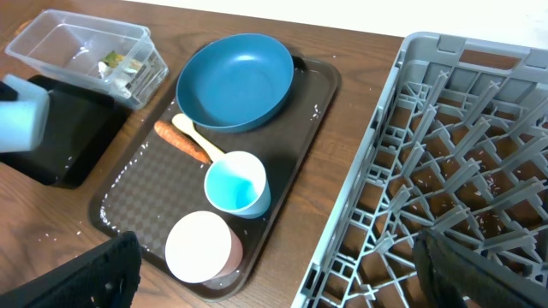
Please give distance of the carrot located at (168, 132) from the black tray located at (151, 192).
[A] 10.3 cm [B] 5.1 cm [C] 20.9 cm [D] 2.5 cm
A

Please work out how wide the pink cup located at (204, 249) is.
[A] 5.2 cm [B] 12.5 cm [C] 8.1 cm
C

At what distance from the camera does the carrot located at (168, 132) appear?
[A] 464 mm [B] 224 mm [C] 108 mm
A

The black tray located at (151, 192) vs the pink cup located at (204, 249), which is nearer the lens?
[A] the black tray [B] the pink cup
B

